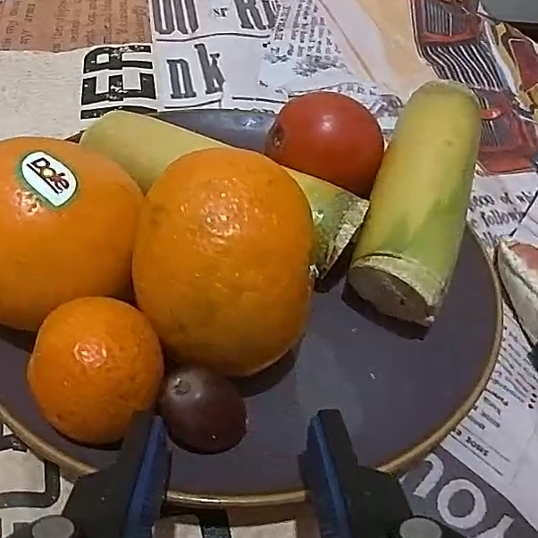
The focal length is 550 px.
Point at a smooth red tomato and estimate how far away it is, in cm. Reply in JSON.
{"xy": [330, 137], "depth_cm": 20.0}
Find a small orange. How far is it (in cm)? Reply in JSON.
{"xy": [96, 358], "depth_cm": 12.4}
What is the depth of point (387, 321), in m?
0.19
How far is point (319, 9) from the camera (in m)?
0.34
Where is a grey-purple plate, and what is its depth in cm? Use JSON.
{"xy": [399, 387], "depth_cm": 16.2}
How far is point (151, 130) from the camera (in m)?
0.20
